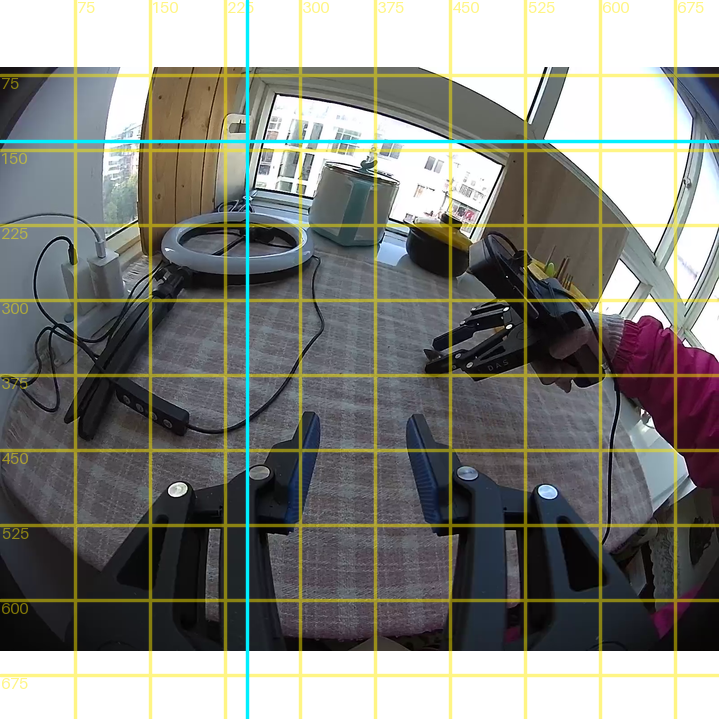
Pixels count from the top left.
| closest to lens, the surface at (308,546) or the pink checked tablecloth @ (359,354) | The surface at (308,546). |
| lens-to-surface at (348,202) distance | 455 mm. |
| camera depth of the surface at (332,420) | 233 mm. |
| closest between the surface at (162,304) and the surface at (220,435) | The surface at (220,435). |
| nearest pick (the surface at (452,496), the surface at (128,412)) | The surface at (452,496). |
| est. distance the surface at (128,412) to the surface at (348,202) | 466 mm. |
